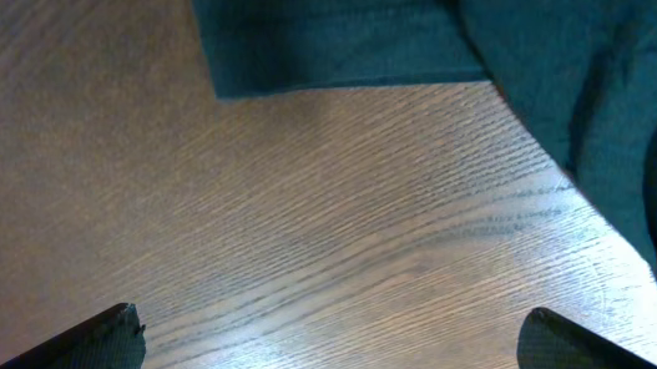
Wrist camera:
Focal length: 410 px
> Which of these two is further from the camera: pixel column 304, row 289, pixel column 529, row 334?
Pixel column 304, row 289.
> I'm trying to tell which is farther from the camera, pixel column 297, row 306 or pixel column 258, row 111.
Pixel column 297, row 306.
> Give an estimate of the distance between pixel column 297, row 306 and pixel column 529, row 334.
13.3 cm.
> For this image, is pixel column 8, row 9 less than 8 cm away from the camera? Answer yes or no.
No.
